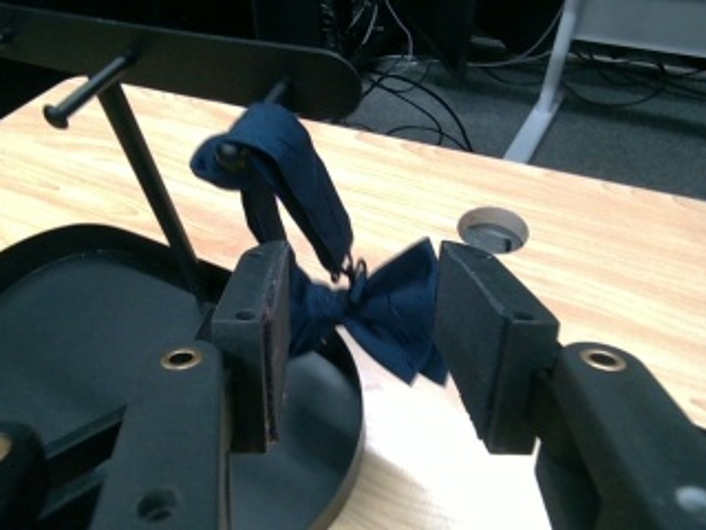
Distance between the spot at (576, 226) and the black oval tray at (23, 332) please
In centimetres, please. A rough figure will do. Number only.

40

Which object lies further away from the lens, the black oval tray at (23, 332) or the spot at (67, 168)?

spot at (67, 168)

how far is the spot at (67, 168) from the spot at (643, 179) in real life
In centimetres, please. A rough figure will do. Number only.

142

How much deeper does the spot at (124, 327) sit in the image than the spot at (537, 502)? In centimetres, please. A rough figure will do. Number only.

8

